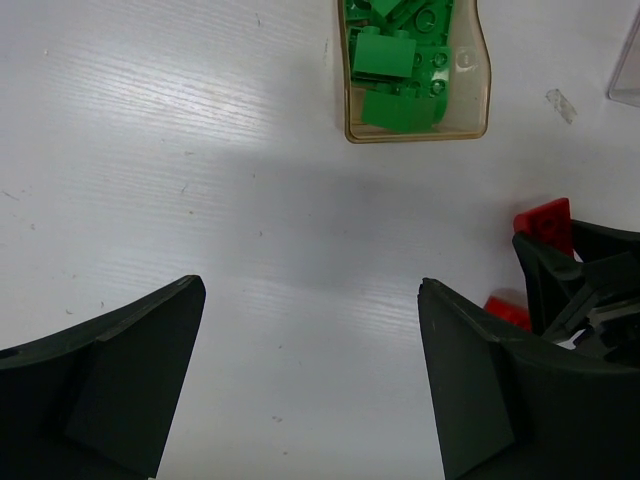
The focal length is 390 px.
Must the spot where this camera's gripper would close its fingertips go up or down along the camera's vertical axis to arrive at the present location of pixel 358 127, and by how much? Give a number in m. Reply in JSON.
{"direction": "up", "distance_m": 0.092}

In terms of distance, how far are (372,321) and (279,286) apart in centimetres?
8.3

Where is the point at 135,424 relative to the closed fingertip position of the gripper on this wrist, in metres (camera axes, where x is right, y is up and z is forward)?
(-0.041, -0.029, -0.050)

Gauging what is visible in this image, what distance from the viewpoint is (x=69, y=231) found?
0.908ft

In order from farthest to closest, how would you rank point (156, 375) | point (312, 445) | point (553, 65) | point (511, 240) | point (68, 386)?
point (312, 445), point (511, 240), point (553, 65), point (156, 375), point (68, 386)

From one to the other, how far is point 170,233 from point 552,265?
249mm

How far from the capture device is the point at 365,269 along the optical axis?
308mm

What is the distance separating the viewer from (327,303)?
0.314 m

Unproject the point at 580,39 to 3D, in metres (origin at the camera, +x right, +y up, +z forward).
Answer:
(0.180, 0.141, 0.269)

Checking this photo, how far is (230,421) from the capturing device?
34.1 cm

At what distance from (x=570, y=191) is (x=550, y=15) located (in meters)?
0.127

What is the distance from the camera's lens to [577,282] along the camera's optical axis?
0.190 m

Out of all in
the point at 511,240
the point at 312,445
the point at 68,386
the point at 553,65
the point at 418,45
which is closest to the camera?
the point at 68,386

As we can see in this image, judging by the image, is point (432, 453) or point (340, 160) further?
point (432, 453)

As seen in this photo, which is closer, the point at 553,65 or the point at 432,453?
the point at 553,65

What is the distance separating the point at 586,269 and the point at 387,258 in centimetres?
14.5

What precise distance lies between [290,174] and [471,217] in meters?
0.143

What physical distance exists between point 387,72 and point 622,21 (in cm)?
19.0

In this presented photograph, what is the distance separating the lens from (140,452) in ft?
0.333

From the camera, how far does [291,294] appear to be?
1.012 feet

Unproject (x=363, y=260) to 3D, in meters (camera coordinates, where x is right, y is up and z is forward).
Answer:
(0.034, -0.013, 0.305)

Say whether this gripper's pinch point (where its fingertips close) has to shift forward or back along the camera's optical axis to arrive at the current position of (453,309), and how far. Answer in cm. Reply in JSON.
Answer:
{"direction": "back", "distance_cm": 4.4}

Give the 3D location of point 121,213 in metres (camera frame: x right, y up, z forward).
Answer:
(-0.141, 0.021, 0.276)

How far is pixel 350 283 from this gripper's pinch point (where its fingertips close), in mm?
164

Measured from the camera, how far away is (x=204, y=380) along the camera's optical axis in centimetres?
32.6

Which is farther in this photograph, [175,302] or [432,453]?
[432,453]

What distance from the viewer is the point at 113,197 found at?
27.2 cm
